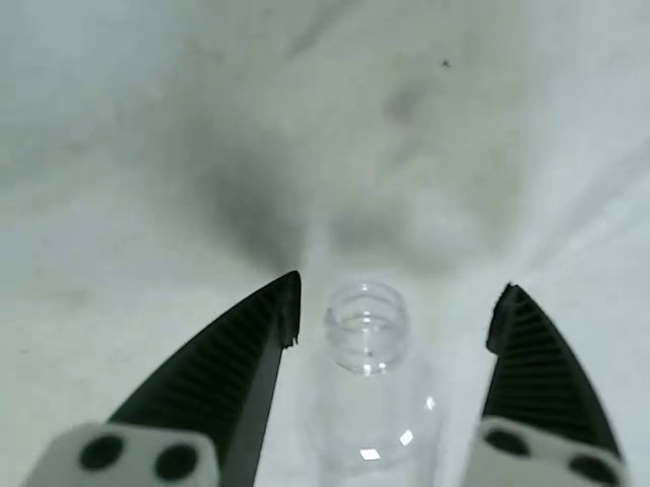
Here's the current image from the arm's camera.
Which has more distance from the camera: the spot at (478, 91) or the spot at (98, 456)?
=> spot at (478, 91)
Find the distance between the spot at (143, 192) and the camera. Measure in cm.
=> 12.2
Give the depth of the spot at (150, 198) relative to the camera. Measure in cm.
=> 12.3
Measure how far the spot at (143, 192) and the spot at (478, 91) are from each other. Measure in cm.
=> 9.0
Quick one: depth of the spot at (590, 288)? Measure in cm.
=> 14.6
